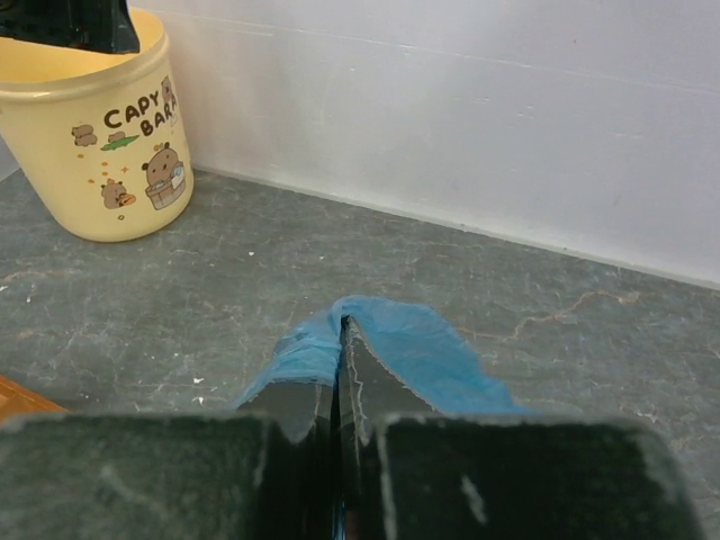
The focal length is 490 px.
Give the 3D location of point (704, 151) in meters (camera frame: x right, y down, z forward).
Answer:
(0.396, -0.136, 0.569)

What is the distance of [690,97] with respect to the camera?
537 mm

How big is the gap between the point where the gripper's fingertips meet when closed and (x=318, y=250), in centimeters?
53.3

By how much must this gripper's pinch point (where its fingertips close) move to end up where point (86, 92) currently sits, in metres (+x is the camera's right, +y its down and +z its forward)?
(-0.286, -0.206, 0.357)

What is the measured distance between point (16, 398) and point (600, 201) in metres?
0.720

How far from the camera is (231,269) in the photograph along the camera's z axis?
2.128ft

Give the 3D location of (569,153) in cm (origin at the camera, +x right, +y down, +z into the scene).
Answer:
(26.4, -14.7, 62.1)

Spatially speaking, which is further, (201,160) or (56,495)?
(201,160)

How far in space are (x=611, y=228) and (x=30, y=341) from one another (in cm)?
75.5

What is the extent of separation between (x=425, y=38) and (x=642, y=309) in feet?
1.411

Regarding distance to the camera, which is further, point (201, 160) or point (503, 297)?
point (201, 160)

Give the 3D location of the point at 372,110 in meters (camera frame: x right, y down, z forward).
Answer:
(0.017, -0.218, 0.667)

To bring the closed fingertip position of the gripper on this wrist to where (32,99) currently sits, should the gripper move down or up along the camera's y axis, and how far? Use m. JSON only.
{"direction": "up", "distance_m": 0.196}

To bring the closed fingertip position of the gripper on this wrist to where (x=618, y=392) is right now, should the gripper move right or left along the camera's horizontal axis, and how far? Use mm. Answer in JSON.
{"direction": "right", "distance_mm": 289}

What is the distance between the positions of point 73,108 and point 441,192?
18.92 inches

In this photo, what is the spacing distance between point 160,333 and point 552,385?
1.493ft

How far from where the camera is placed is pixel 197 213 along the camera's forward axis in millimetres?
727

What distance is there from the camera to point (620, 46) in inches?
20.71

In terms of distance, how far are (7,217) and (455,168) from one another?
2.188 ft

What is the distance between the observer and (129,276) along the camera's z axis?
2.082ft

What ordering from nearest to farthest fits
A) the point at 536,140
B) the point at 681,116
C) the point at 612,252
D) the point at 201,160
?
the point at 681,116 → the point at 536,140 → the point at 612,252 → the point at 201,160

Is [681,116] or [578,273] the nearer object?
[681,116]

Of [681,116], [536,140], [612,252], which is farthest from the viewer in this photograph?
[612,252]

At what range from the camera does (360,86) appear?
2.126 ft

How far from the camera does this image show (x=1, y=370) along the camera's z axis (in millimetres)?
530

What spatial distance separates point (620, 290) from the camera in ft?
2.105

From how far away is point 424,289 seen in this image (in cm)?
63.3
